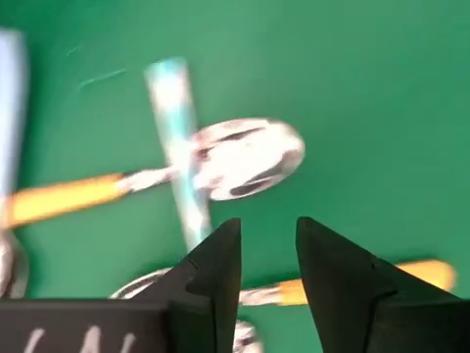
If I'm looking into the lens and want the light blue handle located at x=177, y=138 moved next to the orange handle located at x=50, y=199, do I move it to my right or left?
Right

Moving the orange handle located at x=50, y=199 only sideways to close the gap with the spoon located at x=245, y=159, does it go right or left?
Right

